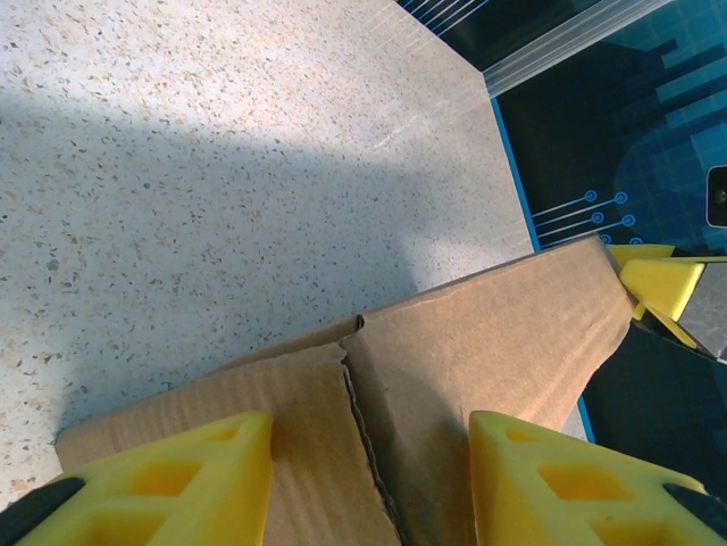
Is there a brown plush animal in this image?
nope
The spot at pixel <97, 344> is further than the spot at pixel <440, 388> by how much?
approx. 0.089 meters
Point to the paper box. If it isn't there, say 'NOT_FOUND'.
<489, 331>
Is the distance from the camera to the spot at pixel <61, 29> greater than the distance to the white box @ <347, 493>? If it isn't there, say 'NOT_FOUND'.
NOT_FOUND
